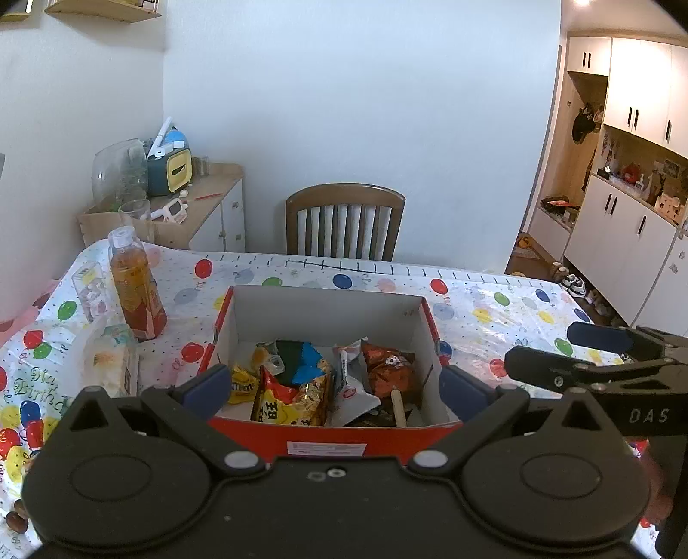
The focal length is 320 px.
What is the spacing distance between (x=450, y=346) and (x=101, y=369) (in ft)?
1.729

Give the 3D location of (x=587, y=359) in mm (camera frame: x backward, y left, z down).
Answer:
(-505, -515, 137)

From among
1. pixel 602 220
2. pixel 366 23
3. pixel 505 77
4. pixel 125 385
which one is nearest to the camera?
pixel 125 385

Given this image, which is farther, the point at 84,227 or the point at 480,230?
the point at 480,230

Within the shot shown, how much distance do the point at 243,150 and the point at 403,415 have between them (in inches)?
44.73

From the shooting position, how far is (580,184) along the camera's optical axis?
2287 millimetres

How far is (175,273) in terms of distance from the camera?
23.36 inches

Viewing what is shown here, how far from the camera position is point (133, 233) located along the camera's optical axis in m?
0.392

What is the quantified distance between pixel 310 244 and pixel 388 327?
754 millimetres

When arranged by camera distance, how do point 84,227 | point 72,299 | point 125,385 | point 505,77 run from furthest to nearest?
point 505,77 > point 84,227 > point 72,299 > point 125,385

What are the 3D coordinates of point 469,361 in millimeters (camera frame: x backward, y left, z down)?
(-493, -218, 114)

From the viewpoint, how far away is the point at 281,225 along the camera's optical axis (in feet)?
4.347

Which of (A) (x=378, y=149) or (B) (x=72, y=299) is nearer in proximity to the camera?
(B) (x=72, y=299)

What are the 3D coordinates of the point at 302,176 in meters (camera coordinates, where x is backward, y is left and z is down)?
(-1.208, 0.138, -0.461)

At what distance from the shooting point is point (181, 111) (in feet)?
3.300

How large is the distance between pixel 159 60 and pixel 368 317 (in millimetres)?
1219

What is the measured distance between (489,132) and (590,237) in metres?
1.661

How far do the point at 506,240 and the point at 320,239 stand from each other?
90.8 cm

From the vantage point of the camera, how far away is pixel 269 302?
1.470 feet

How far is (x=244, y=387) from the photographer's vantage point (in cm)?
39.0

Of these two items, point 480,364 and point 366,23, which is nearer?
point 480,364

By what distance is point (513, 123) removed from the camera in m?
1.059

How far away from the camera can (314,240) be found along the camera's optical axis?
3.845 feet
